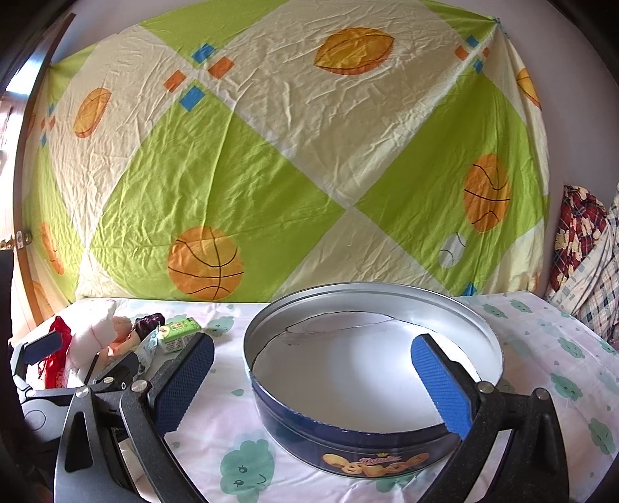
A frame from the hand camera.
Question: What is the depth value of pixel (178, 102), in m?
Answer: 0.285 m from the camera.

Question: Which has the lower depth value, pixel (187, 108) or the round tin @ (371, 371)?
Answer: The round tin @ (371, 371) is closer.

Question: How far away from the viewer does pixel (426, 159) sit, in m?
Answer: 0.352 m, roughly.

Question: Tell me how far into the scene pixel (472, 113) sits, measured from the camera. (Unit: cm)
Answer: I'd say 31.5 cm.

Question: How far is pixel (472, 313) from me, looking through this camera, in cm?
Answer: 24.0 cm.

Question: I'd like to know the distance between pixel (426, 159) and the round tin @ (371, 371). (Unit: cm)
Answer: approx 34.9 cm

